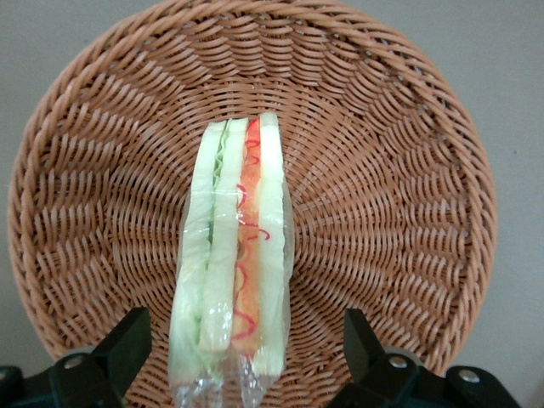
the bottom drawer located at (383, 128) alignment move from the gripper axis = No bottom drawer visible
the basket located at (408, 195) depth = 235 mm
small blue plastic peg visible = No
